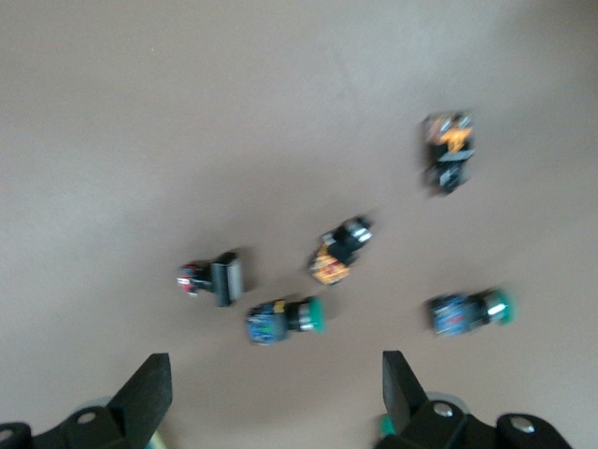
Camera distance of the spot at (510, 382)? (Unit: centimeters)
about 43.1 cm
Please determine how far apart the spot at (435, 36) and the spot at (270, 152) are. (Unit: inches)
about 7.5 in
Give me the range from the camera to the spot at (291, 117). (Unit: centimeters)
about 35.6 cm
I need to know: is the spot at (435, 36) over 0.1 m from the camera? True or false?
true
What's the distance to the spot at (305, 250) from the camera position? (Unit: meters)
about 0.391 m
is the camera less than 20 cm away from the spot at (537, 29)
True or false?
false
